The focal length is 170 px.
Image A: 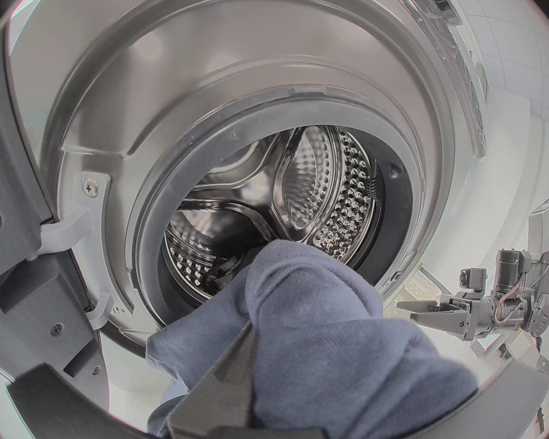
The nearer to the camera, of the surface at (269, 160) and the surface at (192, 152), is the surface at (192, 152).
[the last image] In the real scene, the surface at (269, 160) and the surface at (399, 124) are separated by 29.6 cm, point to point.
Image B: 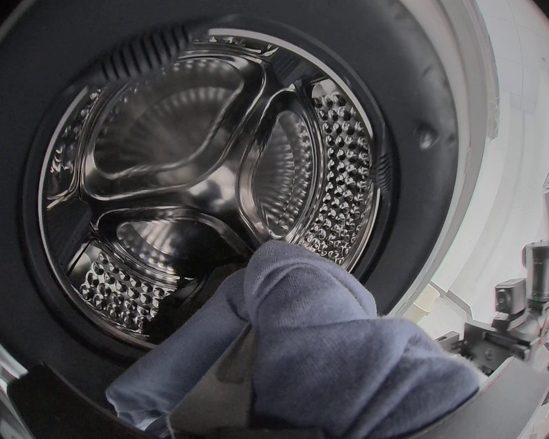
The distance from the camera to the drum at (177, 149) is 24.5 cm.
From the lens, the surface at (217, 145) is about 26.8 cm away.
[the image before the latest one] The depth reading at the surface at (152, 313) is 11.7 cm.
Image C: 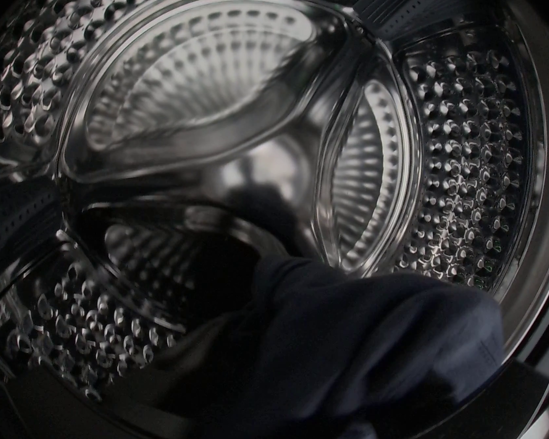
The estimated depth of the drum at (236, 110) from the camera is 14.0 cm.
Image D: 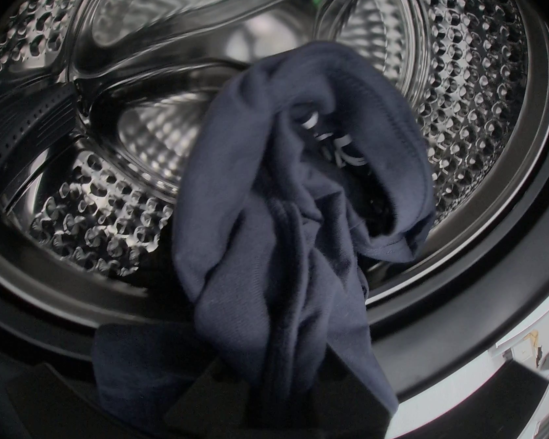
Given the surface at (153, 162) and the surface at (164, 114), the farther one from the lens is the surface at (153, 162).
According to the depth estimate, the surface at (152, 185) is 23.3 cm from the camera.
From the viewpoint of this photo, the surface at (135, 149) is 20.6 cm away.
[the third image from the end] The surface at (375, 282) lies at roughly 16.8 cm from the camera.
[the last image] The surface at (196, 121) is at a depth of 20.8 cm.
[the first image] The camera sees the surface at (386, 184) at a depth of 18.3 cm.
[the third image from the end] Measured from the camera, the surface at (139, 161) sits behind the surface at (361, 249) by 3.3 cm.
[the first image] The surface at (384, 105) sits 9.7 cm from the camera.
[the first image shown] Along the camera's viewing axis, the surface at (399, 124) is 10.6 cm out.
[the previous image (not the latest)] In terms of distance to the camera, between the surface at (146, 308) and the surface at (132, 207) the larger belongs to the surface at (146, 308).
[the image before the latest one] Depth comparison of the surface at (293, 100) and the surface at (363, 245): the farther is the surface at (363, 245).
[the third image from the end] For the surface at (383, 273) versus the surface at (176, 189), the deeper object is the surface at (176, 189).
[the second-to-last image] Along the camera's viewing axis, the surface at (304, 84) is 14.3 cm out.
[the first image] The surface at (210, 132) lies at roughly 7.6 cm from the camera.
